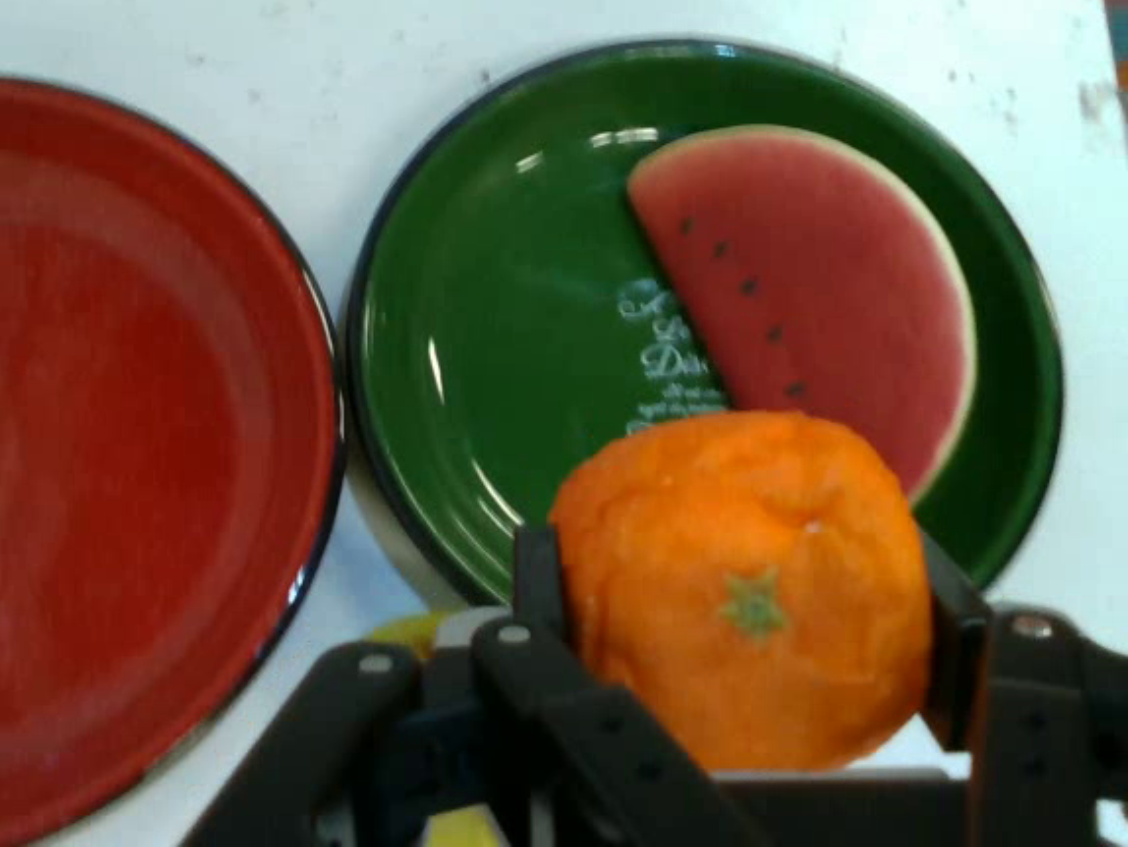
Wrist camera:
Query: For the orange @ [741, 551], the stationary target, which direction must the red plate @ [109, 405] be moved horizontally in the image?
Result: right
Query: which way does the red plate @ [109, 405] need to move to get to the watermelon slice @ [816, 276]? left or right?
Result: right
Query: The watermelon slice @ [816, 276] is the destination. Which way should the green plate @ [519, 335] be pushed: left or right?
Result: right
